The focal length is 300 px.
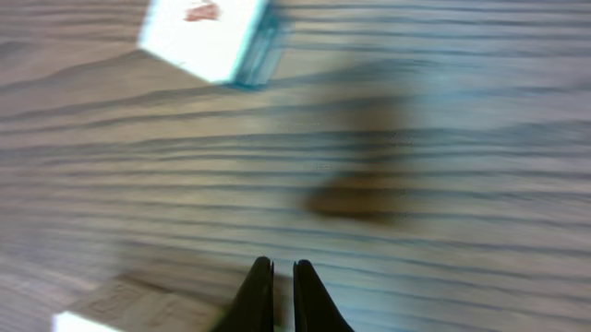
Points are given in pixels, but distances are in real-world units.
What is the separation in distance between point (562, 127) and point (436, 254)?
0.193 ft

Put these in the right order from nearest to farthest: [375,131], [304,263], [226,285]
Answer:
[304,263], [375,131], [226,285]

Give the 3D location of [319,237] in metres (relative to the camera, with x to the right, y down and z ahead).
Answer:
(0.011, 0.029, 0.121)

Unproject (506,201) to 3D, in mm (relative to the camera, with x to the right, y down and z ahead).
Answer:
(74, 13, 103)

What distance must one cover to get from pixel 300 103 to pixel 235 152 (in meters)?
0.034

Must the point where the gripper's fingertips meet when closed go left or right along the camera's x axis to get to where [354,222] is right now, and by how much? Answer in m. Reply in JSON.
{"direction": "right", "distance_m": 0.024}

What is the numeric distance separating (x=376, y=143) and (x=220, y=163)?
6.5cm

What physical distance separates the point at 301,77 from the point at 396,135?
0.137 feet

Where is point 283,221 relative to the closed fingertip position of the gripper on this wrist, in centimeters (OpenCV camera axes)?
(-0.3, -1.1, 3.0)

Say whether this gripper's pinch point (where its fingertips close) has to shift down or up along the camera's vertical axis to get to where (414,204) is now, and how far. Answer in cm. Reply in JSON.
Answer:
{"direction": "up", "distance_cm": 2.0}

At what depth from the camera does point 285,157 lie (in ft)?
0.396

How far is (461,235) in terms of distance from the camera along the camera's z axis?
10.8 cm

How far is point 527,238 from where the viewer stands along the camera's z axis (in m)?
0.103

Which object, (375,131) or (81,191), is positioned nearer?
(375,131)

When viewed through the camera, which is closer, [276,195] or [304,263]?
[304,263]

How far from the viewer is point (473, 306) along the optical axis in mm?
110

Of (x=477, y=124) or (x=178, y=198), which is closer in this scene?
(x=477, y=124)

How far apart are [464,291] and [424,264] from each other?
0.017 metres

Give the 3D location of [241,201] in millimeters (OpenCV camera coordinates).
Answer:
(-22, 16, 128)

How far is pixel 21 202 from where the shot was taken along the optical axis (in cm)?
16.1

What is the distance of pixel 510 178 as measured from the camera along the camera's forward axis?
0.334 feet

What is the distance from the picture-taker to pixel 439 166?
4.21 inches

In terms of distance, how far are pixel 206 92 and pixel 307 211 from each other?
65 millimetres

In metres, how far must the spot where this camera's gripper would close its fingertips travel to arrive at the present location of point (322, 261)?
0.031

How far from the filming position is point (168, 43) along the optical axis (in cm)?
9.4

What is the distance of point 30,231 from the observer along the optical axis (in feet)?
0.531

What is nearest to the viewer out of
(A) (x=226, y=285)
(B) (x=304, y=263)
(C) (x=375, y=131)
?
(B) (x=304, y=263)
